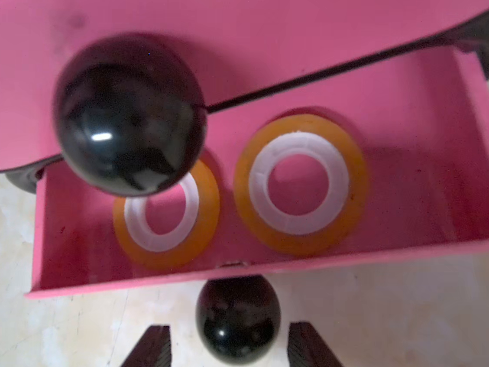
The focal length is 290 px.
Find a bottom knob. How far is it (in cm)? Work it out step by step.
Pixel: (238, 322)
Edge pixels: (197, 325), (280, 316)
Apparent size = √((280 − 197)² + (325 − 316)²) = 83 px
Physical size ≈ 3.2 cm
Depth = focal length × physical size / apparent size = 290 × 3.2 / 83 = 11.2 cm
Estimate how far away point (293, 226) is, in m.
0.124
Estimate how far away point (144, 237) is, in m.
0.143
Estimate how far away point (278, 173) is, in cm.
13.3
